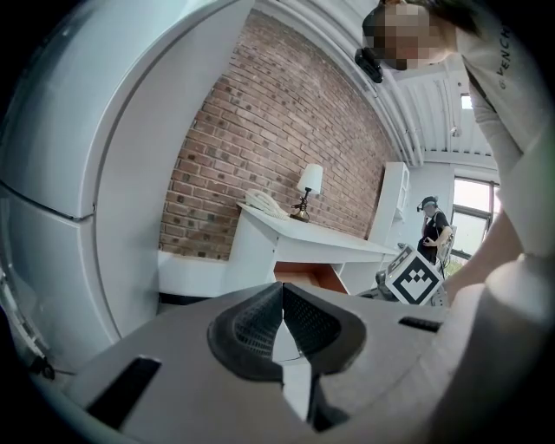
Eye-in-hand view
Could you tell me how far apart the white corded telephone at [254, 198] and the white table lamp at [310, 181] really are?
37.6 cm
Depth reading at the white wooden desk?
37.7 cm
